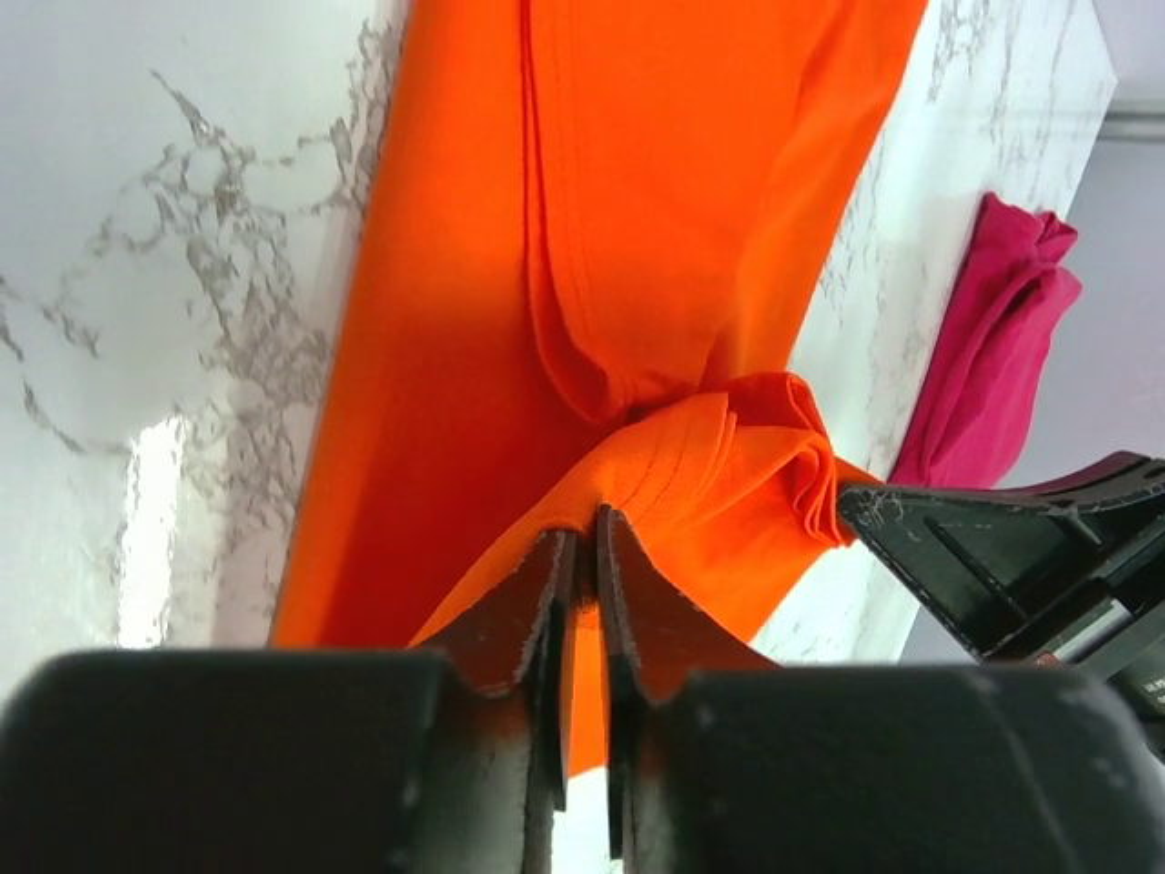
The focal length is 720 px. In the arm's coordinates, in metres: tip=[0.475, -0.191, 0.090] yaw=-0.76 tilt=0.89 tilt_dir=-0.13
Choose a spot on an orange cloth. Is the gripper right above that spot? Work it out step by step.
Orange cloth: pixel (616, 177)
Spot straight below the gripper: (585, 528)
Gap right in the picture: about 0.077 m
Gap up in the picture: about 0.064 m
Picture right, in the arm's axes = (cos(yaw), sin(yaw)) = (cos(-0.76), sin(-0.76)) = (0.725, -0.689)
Picture up, in the arm's axes = (-sin(yaw), cos(yaw)) = (0.689, 0.725)
Move = gap right * picture right + gap up * picture up = 0.077 * (0.725, -0.689) + 0.064 * (0.689, 0.725) = (0.100, -0.007) m
Goal = tip + move = (0.475, -0.191) + (0.100, -0.007) = (0.575, -0.198) m
Distance to move = sqrt(0.100^2 + (-0.007)^2) = 0.100 m
Lined up (within 0.02 m)? 0.100 >= 0.02, so no
